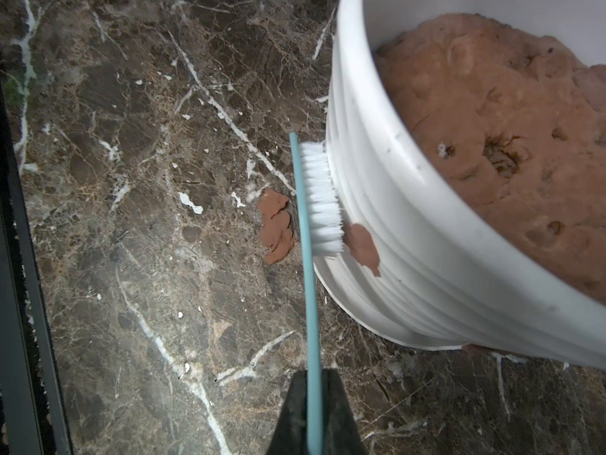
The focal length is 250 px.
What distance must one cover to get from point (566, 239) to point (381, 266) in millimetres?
84

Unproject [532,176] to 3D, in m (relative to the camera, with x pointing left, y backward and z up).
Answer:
(-0.106, -0.113, 0.022)

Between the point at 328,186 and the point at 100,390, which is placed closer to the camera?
the point at 328,186

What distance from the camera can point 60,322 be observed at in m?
0.221

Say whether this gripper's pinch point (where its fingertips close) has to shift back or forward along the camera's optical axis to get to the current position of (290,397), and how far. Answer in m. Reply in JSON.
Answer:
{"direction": "back", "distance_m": 0.017}

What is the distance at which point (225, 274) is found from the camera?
0.231m

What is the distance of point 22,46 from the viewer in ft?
0.996

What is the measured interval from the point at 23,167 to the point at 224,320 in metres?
0.247

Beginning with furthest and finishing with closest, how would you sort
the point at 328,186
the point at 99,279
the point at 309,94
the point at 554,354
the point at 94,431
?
1. the point at 309,94
2. the point at 99,279
3. the point at 94,431
4. the point at 328,186
5. the point at 554,354

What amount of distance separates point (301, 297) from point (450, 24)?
0.199 meters

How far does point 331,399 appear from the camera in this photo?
0.241 ft

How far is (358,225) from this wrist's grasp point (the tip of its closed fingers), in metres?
0.056

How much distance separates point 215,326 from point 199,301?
25mm

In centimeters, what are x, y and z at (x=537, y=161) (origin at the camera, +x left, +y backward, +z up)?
(-11.0, -11.6, 2.9)

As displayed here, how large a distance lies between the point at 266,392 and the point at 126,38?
0.386 metres

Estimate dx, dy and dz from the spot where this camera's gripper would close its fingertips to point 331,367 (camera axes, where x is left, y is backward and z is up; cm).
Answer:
(-2.0, -11.5, -5.6)

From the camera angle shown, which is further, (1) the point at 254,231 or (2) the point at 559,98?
(1) the point at 254,231

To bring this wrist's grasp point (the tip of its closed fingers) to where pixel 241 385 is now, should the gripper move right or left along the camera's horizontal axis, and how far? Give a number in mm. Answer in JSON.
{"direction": "left", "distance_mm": 54}

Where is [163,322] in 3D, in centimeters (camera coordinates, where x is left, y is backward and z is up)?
(11.9, -22.0, -7.6)

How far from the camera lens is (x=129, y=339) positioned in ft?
0.710

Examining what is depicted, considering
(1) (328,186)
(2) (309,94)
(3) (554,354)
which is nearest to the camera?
(3) (554,354)

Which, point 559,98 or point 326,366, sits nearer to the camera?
point 559,98

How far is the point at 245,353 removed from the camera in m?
0.213

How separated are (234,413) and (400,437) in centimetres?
13.3

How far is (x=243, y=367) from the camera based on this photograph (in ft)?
0.688

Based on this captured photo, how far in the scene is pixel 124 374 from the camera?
209 mm

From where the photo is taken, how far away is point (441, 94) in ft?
0.399
